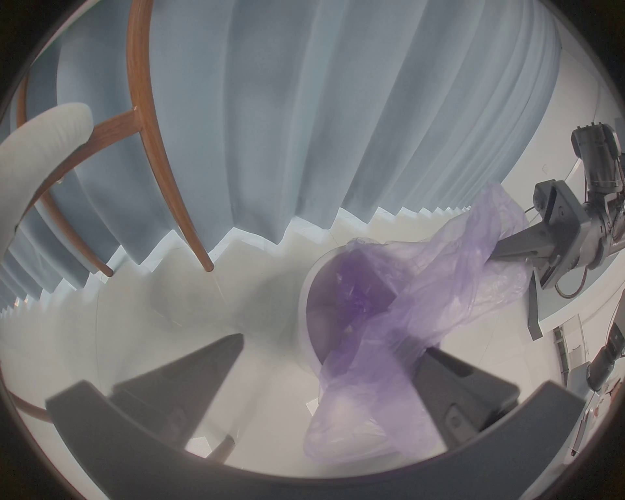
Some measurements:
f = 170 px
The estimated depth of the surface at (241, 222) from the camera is 45.5 centimeters.
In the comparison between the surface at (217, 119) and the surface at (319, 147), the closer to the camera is the surface at (217, 119).
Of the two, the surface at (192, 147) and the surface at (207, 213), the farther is the surface at (207, 213).
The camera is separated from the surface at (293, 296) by 43.3 centimeters.
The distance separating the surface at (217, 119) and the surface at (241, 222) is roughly 27.8 centimeters.
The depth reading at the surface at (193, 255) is 42.1 centimeters.
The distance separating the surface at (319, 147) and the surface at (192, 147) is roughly 26.4 centimeters.
